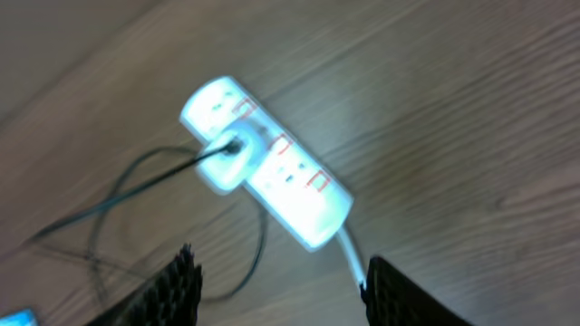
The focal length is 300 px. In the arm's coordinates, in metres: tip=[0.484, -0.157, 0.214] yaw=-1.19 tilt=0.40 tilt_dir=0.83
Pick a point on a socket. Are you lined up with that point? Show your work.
Socket: at (294, 186)
Where the gripper would land: (325, 182)
Offset right in the picture ≈ -0.030 m
Offset up in the picture ≈ -0.005 m
Picture right, in the arm's axes = (cos(yaw), sin(yaw)) = (cos(-1.19), sin(-1.19)) = (0.372, -0.928)
Picture up, in the arm's axes = (-sin(yaw), cos(yaw)) = (0.928, 0.372)
Move = offset right × picture right + offset up × picture up = -0.030 × (0.372, -0.928) + (-0.005) × (0.928, 0.372) = (-0.016, 0.026) m
Target = tip + move = (0.484, -0.157) + (-0.016, 0.026) = (0.468, -0.131) m
Distance to move = √((-0.016)² + 0.026²) = 0.031 m
Lined up (within 0.02 m)? 0.031 ≥ 0.02, so no
